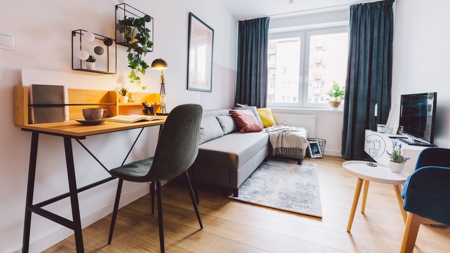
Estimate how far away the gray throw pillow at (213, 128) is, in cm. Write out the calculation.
Edge pixels: (209, 116), (209, 140)
Actual size ≈ 29.6 cm
Size in pixels = 140 - 116 = 24 px
Focal length ≈ 220 px
Depth = focal length × actual size / size in pixels = 220 × 29.6 / 24 = 271.3 cm
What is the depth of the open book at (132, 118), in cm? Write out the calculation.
Edge pixels: (107, 120), (164, 117)
Actual size ≈ 39.6 cm
Size in pixels = √((164 - 107)² + (120 - 117)²) = 57 px
Depth = focal length × actual size / size in pixels = 220 × 39.6 / 57 = 152.8 cm
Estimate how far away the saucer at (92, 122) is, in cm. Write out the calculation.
Edge pixels: (75, 121), (106, 120)
Actual size ≈ 17.9 cm
Size in pixels = √((106 - 75)² + (121 - 120)²) = 31 px
Depth = focal length × actual size / size in pixels = 220 × 17.9 / 31 = 127.0 cm
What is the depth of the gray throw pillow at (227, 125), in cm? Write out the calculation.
Edge pixels: (223, 115), (231, 133)
Actual size ≈ 28.0 cm
Size in pixels = √((231 - 223)² + (133 - 115)²) = 20 px
Depth = focal length × actual size / size in pixels = 220 × 28.0 / 20 = 308.0 cm
